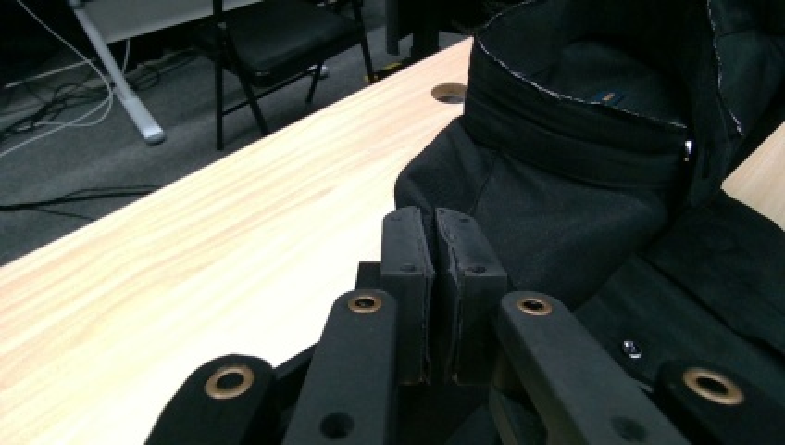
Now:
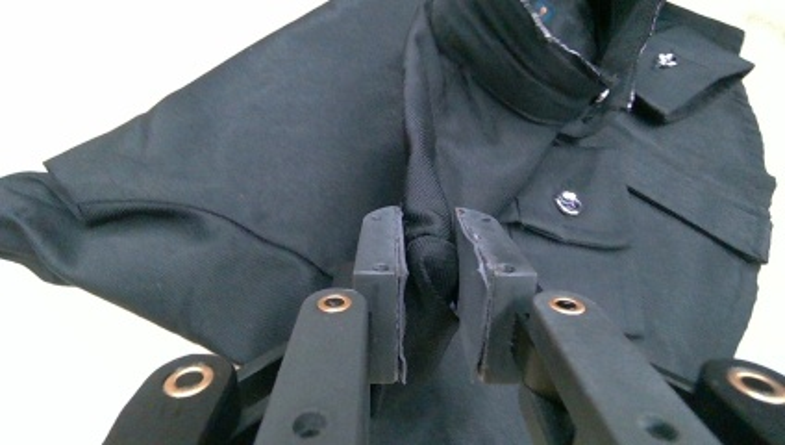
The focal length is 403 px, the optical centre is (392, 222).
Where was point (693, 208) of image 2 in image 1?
out of view
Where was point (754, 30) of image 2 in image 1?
out of view
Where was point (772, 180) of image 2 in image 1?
out of view
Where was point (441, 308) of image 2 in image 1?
moved
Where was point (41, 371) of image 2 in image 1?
out of view
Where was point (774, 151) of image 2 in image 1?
out of view
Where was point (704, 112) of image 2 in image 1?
out of view
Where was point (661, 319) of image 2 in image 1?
out of view
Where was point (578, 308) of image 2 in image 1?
on the gripper
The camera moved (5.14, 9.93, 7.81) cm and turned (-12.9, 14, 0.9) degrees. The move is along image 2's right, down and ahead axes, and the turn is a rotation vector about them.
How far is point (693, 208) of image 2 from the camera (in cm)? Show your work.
In image 1: out of view, so can't triangulate
Depth by eye ≈ 18.7 cm
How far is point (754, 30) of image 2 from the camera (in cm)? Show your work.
In image 1: out of view, so can't triangulate
Depth by eye ≈ 28.0 cm
